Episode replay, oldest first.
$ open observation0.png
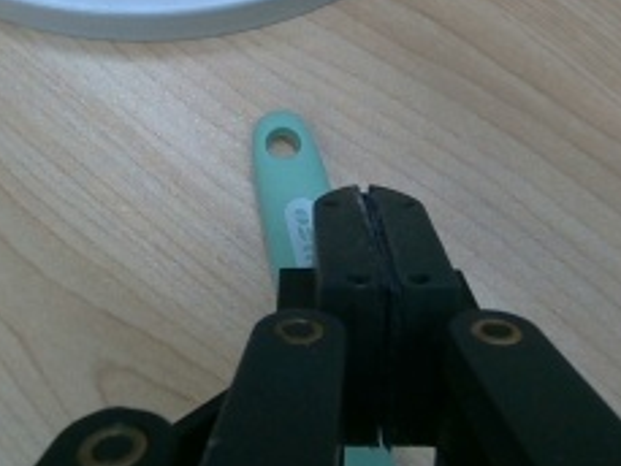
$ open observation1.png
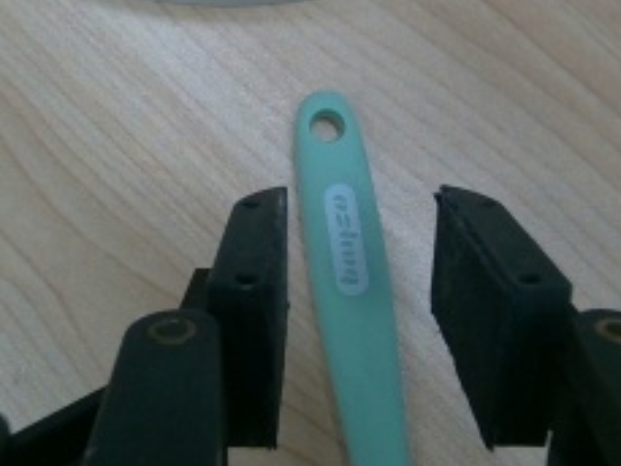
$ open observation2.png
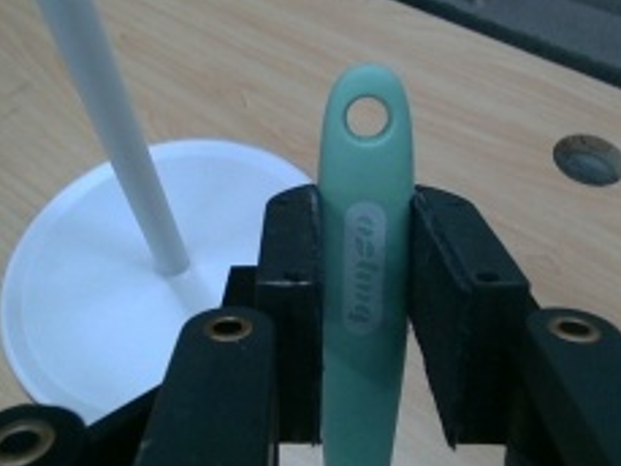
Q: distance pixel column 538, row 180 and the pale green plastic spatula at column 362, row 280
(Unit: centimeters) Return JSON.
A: {"result_cm": 32.9}
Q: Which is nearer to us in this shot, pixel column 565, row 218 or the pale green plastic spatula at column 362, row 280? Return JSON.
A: {"result": "pale green plastic spatula at column 362, row 280"}
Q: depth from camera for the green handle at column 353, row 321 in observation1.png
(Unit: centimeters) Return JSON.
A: {"result_cm": 13.4}
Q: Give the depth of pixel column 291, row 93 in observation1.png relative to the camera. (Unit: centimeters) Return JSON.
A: {"result_cm": 14.2}
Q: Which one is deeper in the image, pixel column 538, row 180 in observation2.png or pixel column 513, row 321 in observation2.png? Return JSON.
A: {"result": "pixel column 538, row 180 in observation2.png"}
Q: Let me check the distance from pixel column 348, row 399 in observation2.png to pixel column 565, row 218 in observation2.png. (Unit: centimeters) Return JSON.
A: {"result_cm": 30.3}
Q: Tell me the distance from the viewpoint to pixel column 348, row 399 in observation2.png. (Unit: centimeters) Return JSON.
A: {"result_cm": 12.1}
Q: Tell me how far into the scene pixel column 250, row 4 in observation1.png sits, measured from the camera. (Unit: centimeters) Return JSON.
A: {"result_cm": 14.1}
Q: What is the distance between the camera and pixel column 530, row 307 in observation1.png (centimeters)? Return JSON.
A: {"result_cm": 7.3}
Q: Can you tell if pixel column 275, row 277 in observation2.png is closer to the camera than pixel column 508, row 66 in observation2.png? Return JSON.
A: {"result": true}
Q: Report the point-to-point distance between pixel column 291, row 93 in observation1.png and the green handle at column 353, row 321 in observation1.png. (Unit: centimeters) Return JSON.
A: {"result_cm": 5.6}
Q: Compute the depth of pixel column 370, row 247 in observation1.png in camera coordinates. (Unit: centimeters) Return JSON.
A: {"result_cm": 13.6}
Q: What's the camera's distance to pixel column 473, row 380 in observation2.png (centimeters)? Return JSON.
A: {"result_cm": 7.9}
